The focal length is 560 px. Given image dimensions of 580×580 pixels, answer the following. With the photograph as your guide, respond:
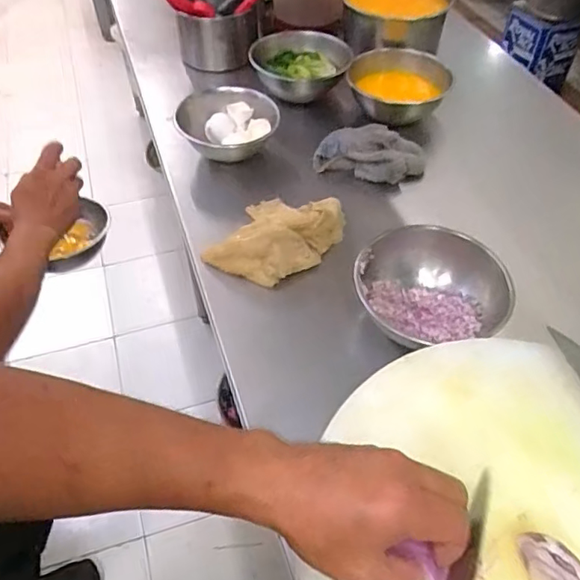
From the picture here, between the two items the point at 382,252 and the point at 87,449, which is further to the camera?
the point at 382,252

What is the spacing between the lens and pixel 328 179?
2.841 ft

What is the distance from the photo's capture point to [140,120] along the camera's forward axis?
2.53 m

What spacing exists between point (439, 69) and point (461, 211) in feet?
0.96

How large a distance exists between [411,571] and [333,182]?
0.61 m

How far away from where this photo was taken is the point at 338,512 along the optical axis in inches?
13.07

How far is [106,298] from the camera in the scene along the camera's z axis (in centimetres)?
182.5

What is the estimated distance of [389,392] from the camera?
1.606 ft

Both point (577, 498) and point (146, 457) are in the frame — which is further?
point (577, 498)

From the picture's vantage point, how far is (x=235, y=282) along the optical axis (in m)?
0.71

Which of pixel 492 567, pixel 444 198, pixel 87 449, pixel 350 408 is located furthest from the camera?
pixel 444 198

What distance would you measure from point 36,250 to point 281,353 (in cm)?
36.8

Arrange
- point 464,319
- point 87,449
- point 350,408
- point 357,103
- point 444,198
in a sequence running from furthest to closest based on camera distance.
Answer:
point 357,103, point 444,198, point 464,319, point 350,408, point 87,449

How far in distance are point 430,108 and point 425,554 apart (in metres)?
0.71

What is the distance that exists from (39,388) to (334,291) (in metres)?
0.45

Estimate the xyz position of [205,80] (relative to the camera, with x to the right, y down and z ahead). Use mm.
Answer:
(-168, -419, 1110)

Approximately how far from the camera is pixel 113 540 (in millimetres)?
1273

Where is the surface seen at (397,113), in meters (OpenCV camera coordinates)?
(0.174, -0.287, 0.903)

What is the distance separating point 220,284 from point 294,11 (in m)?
0.72

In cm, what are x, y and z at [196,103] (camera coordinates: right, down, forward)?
(-14.8, -29.5, 87.9)

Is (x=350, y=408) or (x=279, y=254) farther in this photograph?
(x=279, y=254)

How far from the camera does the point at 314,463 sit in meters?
0.35

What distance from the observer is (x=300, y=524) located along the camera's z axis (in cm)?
33.5
